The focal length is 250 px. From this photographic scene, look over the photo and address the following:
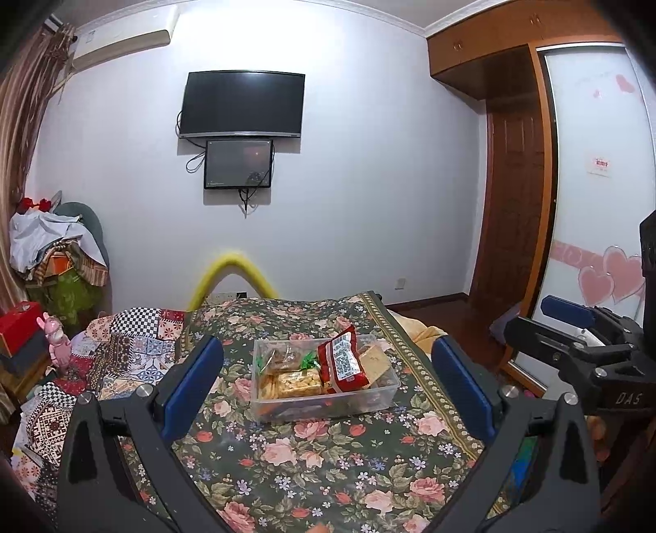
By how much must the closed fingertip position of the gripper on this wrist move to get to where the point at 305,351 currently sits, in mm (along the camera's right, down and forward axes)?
(-47, 147, 376)

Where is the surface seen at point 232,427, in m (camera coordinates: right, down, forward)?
(-0.167, 0.282, 0.347)

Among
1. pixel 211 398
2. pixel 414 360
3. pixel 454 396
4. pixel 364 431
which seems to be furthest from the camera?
pixel 414 360

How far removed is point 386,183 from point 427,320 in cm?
113.5

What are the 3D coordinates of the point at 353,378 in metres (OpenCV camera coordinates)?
(0.039, 0.180, 0.369)

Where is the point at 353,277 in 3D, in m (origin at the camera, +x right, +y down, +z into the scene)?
(0.183, 0.093, 1.821)

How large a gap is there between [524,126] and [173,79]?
8.494 feet

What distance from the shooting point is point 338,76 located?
1.336 meters

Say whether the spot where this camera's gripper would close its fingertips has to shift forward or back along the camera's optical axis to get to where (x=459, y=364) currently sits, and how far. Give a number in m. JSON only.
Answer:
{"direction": "back", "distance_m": 0.043}

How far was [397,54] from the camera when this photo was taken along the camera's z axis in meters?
1.387

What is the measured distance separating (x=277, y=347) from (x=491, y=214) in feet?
7.198

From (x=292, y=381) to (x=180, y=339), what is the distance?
0.572m

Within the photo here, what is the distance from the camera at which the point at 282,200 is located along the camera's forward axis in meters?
1.488

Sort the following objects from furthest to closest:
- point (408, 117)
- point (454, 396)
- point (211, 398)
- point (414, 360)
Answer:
point (408, 117)
point (414, 360)
point (211, 398)
point (454, 396)

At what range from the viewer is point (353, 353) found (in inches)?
15.94

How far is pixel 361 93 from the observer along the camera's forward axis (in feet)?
4.670

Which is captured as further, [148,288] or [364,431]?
[148,288]

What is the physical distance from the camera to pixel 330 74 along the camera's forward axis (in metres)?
1.318

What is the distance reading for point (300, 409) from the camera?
1.190 feet

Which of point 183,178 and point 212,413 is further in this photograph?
point 183,178

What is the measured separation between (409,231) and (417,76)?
1296mm

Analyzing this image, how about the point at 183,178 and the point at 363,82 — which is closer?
the point at 183,178

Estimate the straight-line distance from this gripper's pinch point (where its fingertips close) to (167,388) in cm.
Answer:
8.5

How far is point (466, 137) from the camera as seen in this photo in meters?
1.803

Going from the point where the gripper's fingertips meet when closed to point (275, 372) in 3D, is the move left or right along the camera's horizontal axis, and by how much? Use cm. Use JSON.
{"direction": "left", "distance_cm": 9.1}

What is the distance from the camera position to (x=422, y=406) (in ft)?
1.310

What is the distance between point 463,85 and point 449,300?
6.698 ft
